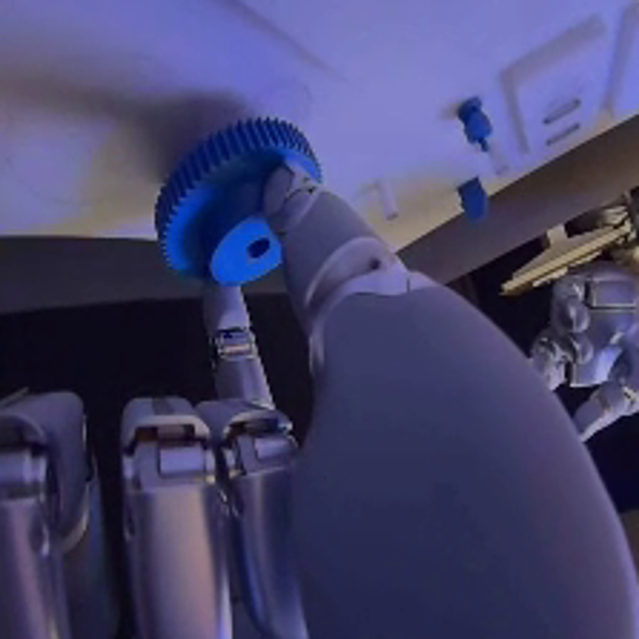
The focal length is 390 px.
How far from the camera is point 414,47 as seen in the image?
4.98 inches

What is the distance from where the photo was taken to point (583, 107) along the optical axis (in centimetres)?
19.5

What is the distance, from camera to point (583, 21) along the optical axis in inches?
5.03

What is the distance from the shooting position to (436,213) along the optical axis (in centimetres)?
31.7

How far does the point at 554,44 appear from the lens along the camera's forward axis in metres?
0.140

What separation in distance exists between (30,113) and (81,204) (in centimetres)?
4.5

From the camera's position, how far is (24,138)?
0.089 metres

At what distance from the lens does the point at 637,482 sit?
198.8 centimetres

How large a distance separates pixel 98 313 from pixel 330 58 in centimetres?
19.0

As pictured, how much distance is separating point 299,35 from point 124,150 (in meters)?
0.063

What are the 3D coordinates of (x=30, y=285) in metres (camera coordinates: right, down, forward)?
(-0.151, -0.017, 0.170)

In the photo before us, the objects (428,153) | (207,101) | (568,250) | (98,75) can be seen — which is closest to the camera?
(98,75)

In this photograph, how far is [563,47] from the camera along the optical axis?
0.141 meters

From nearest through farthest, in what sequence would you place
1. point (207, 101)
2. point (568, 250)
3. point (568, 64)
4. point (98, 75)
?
point (98, 75)
point (207, 101)
point (568, 64)
point (568, 250)

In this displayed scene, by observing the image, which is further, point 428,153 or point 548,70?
point 428,153

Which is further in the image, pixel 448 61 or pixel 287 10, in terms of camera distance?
pixel 448 61

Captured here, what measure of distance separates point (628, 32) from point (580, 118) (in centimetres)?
7.7

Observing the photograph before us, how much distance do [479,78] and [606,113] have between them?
0.479 feet

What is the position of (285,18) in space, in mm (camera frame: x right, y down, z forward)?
(-10, -69, 98)

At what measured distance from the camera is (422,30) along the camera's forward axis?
11.9 cm

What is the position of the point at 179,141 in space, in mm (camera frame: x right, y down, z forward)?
(-49, -50, 126)

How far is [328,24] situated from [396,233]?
0.226 m

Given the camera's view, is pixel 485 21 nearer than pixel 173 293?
Yes
